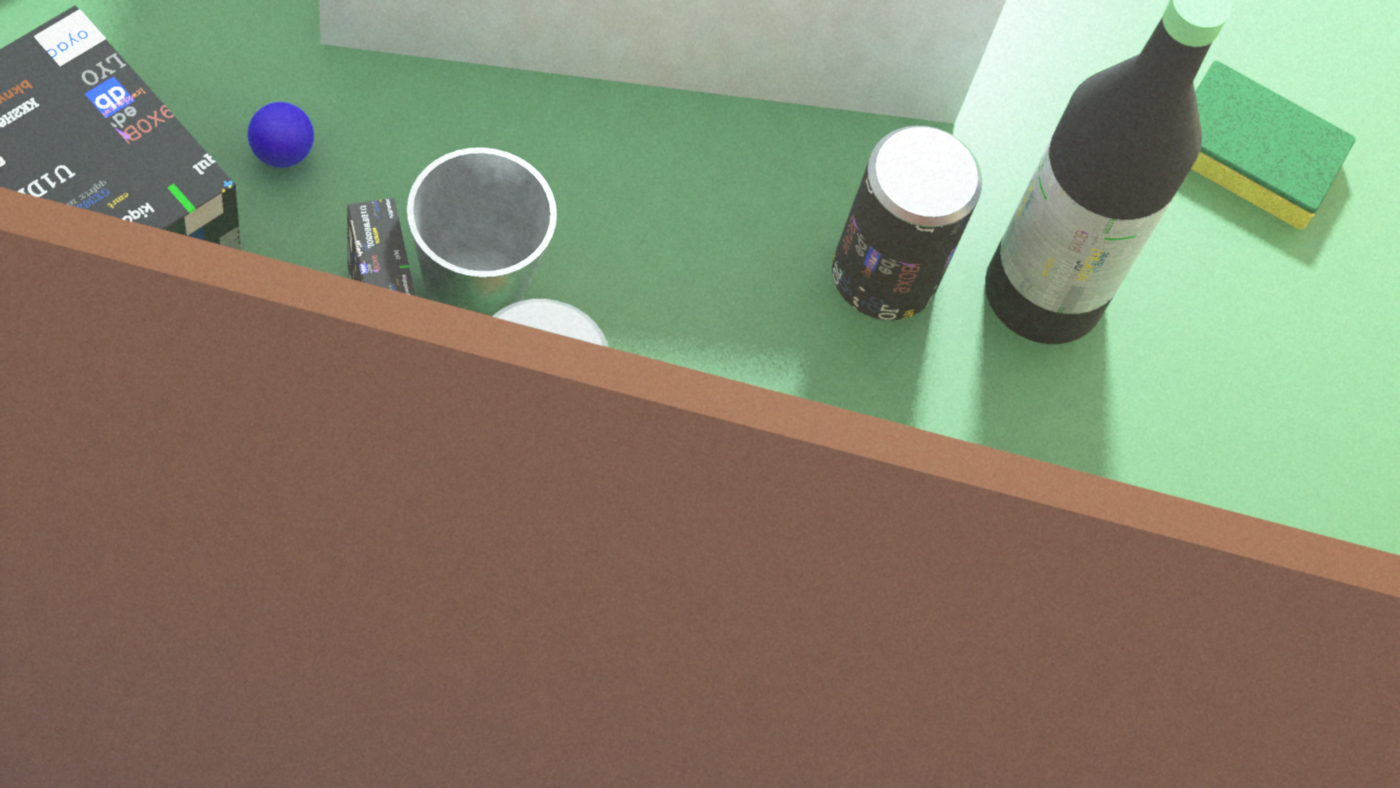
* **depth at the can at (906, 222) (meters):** 1.3
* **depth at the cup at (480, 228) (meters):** 1.4
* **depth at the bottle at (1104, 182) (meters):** 1.3
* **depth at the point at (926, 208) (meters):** 1.3
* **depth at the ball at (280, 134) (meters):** 1.4
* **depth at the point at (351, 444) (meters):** 1.1
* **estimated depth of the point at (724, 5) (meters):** 1.4
